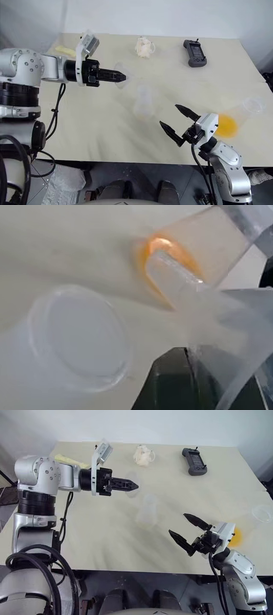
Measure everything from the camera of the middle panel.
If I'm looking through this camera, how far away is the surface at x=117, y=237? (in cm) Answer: 40.7 cm
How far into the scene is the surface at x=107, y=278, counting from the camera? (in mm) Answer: 367 mm
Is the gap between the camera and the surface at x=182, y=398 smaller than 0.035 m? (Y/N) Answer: N
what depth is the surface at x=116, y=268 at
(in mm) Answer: 383 mm
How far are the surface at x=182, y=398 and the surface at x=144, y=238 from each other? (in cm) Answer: 37.9 cm
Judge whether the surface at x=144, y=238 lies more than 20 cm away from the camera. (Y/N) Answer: Y
